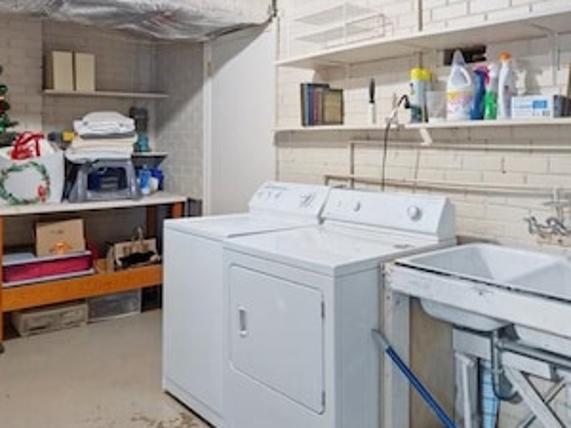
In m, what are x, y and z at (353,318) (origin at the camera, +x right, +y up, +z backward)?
(0.26, -0.38, -2.16)

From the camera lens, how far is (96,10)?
3521 millimetres

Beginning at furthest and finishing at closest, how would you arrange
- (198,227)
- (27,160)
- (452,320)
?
(27,160), (198,227), (452,320)

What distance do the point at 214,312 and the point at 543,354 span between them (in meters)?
1.53

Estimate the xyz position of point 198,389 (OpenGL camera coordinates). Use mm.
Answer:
(-402, -850, -3082)

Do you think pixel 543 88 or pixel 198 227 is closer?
pixel 543 88

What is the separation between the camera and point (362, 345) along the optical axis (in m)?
2.18

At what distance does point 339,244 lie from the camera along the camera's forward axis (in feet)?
8.38

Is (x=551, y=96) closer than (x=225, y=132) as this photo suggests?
Yes

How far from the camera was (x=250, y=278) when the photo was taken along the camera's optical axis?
251 cm

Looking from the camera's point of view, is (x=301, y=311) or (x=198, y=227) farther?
(x=198, y=227)

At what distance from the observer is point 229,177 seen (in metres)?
4.45

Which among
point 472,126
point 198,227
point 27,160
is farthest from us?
point 27,160

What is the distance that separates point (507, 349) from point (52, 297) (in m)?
3.27

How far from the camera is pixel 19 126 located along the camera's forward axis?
4724 millimetres

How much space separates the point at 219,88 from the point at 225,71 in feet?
0.51

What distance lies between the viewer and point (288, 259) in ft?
7.50

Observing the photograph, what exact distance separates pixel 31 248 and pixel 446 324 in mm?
3426

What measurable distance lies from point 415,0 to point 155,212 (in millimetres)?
3305

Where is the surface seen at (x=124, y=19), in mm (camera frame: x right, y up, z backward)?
(-1008, 1253, -3730)

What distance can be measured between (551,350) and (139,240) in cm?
352

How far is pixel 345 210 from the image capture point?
2933 millimetres

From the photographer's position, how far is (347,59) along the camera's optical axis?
317 centimetres
